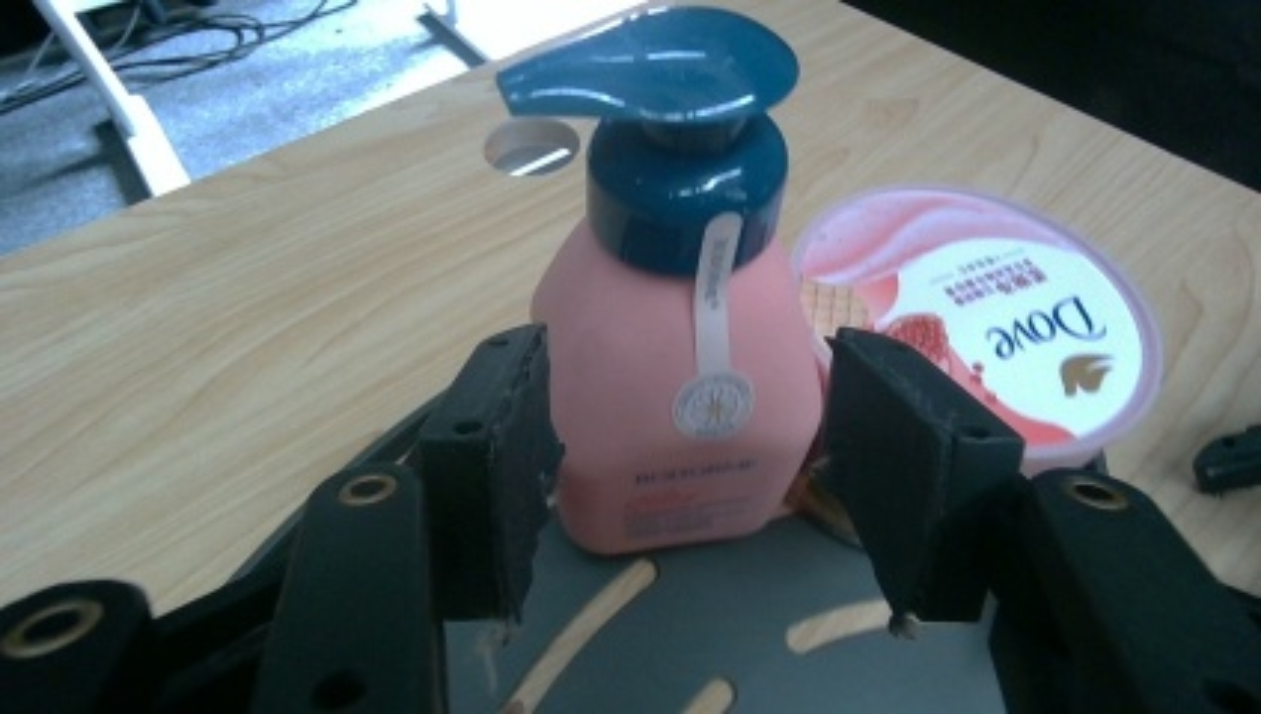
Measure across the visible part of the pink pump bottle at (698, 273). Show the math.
Actual size ≈ 5.8 cm
Opposite edges: (537, 296), (787, 261)
Size in the image = sqrt((787 - 537)^2 + (296 - 261)^2) = 252 px
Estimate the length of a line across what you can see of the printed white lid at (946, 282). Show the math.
Actual size ≈ 9.5 cm
Opposite edges: (833, 205), (1140, 415)
Size in the image = sqrt((1140 - 833)^2 + (415 - 205)^2) = 372 px
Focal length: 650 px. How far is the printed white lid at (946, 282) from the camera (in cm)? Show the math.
Distance = focal length * actual size / size in the image = 650 * 9.5 / 372 = 16.6 cm
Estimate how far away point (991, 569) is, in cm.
7.7
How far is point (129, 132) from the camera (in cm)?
130.6
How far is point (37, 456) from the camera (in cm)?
22.6
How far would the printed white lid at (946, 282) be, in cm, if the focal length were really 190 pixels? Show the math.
Distance = focal length * actual size / size in the image = 190 * 9.5 / 372 = 4.9 cm
